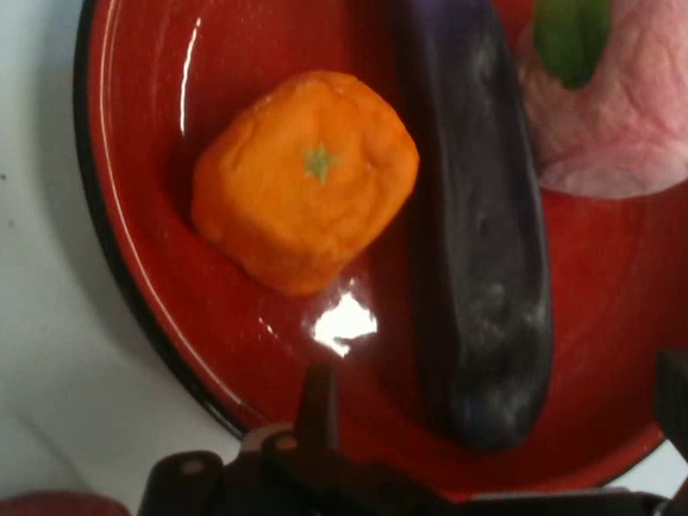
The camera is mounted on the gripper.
Order the orange fruit at [305, 180] and the long dark eggplant at [483, 245] by distance to the camera: which is closest?
Answer: The orange fruit.
does pixel [376, 322] sit further than 50 cm away from the lens
Reply YES or NO.
Answer: NO.
How much distance separates the camera from the pink peach at [650, 102]? No need to be exact.
Answer: 21 cm.
